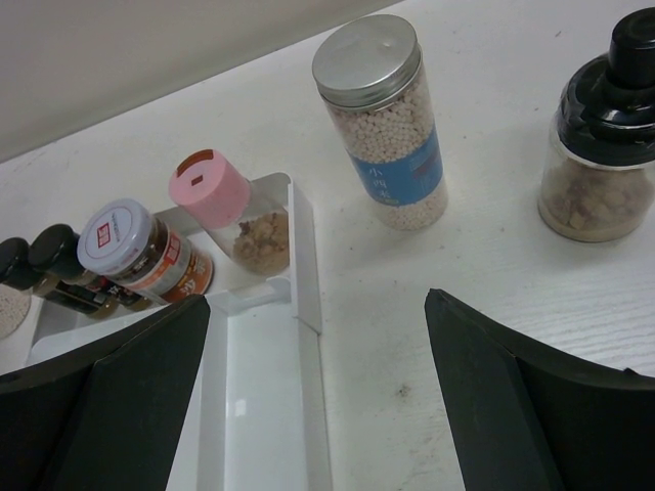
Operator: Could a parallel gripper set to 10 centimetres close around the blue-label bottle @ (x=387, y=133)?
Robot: yep
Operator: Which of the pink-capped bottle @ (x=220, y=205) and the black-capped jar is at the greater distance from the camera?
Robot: pink-capped bottle
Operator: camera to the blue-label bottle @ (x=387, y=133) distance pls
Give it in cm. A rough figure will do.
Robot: 23
